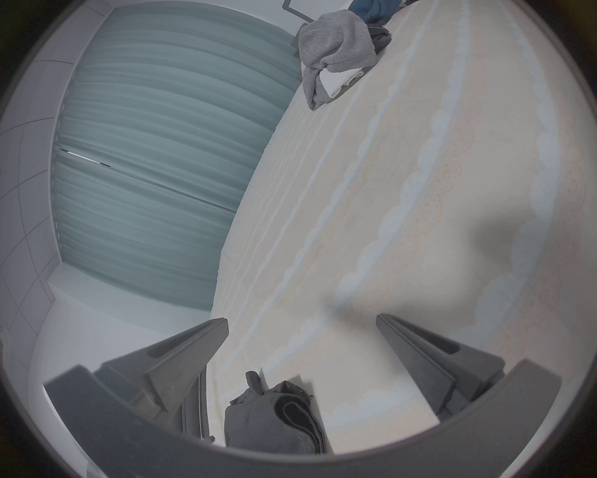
Query: From the viewpoint of this shot, is pixel [304, 154] under 40 centimetres away? Write 1 for yes and 0 for no.
Result: 1
Query: From the viewpoint of this shot, is pixel [246, 120] under 240 centimetres away? Write 1 for yes and 0 for no.
Result: 1
Query: From the viewpoint of this shot, is pixel [375, 298] under 20 centimetres away? Write 1 for yes and 0 for no.
Result: 1
Query: From the viewpoint of this shot, is pixel [339, 215] under 32 centimetres away? Write 1 for yes and 0 for no.
Result: 1
Query: From the viewpoint of this shot, is pixel [153, 236] under 90 centimetres away? Write 1 for yes and 0 for no.
Result: 0
Query: From the viewpoint of this shot, is pixel [239, 100] under 200 centimetres away? Write 1 for yes and 0 for no.
Result: 1
Query: From where this photo was taken, how far away is pixel [438, 194]? Use a full sentence.
Result: The camera depth at pixel [438, 194] is 7.5 centimetres.
